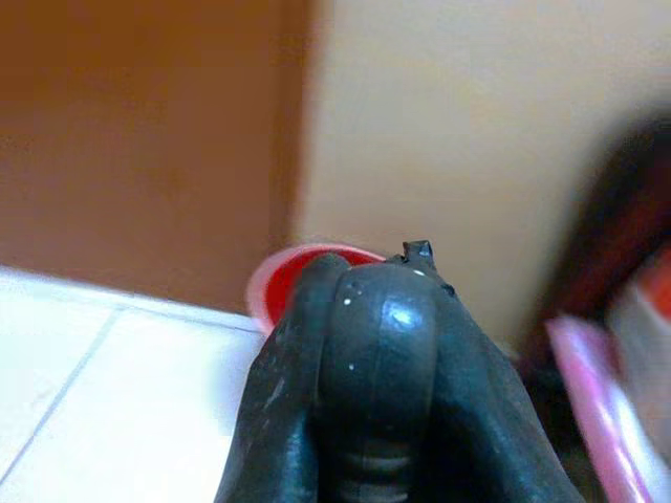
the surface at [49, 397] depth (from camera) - 31.0 in
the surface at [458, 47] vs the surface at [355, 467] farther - the surface at [458, 47]
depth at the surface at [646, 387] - 19.5 in
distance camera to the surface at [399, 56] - 22.2 in
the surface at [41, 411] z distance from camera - 30.3 in
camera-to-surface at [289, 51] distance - 22.7 in
